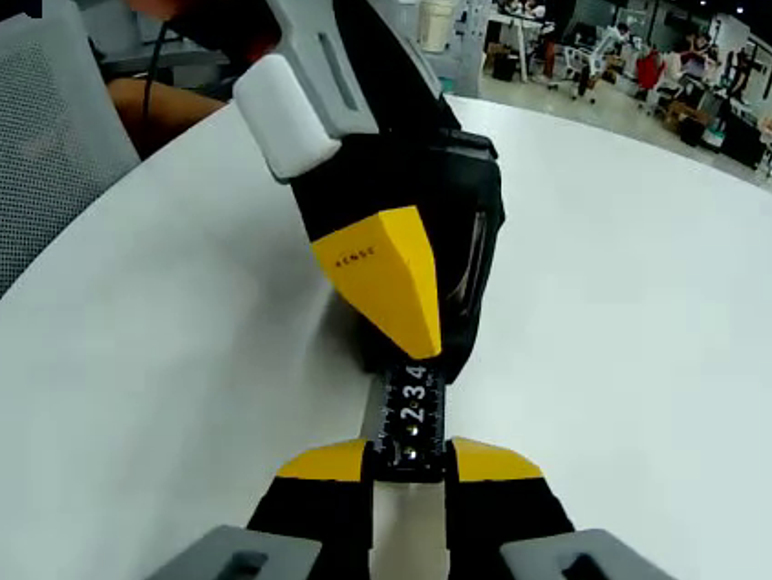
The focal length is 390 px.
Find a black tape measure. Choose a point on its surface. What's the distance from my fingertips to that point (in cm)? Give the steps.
Where the fingertips would meet: at (426, 434), depth ≈ 12.5 cm
Black tape measure: at (410, 445), depth ≈ 11.5 cm
Ahead = object depth - fingertip depth = 11.5 - 12.5 = -1.0 cm
Right of the fingertips ≈ -0.6 cm
Down from the fingertips ≈ -0.1 cm
Straight-line distance = √(ahead² + right² + down²) = √((-1.0)² + (-0.6)² + (-0.1)²) = 1.2 cm
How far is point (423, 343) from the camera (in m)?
0.111
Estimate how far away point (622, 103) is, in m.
3.984
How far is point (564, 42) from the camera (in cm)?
365.8
